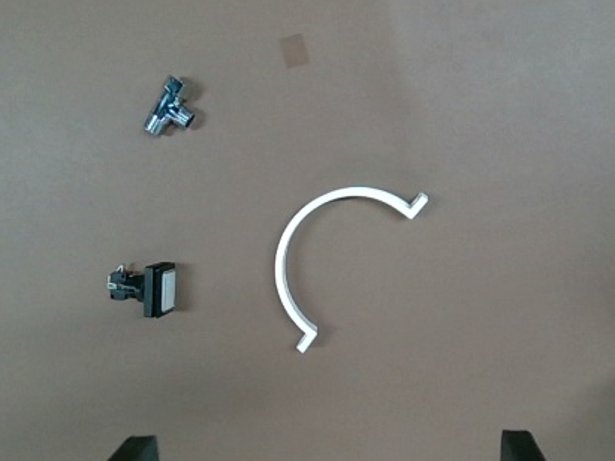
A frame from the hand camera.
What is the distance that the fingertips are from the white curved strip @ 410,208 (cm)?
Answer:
42.4 centimeters.
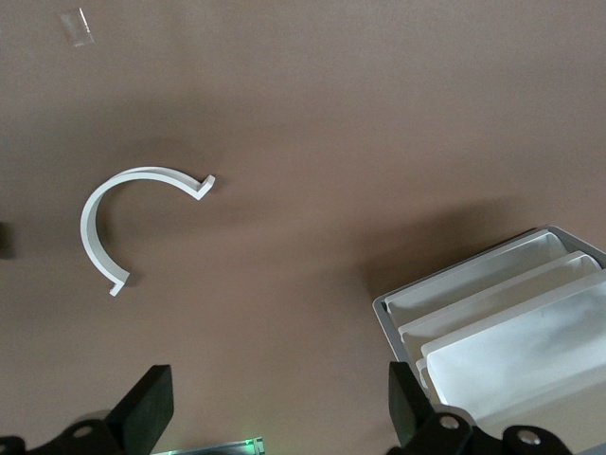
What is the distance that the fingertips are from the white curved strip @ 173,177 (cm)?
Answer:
31.4 centimeters.
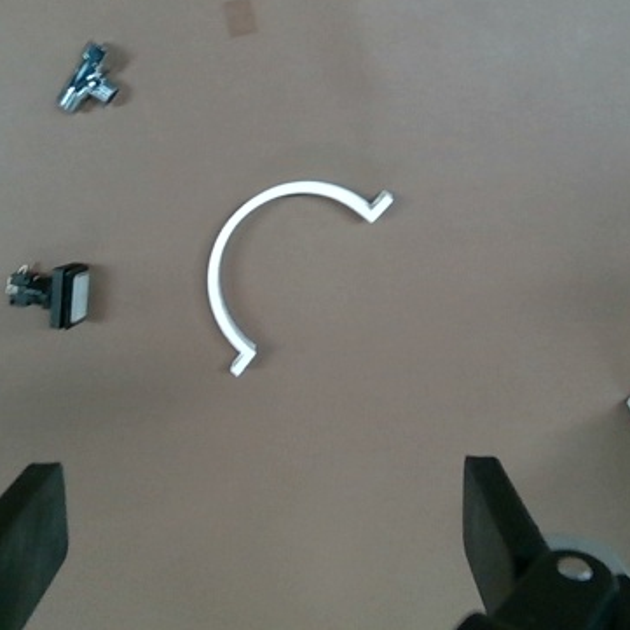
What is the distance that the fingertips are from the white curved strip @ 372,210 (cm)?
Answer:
41.5 centimeters.
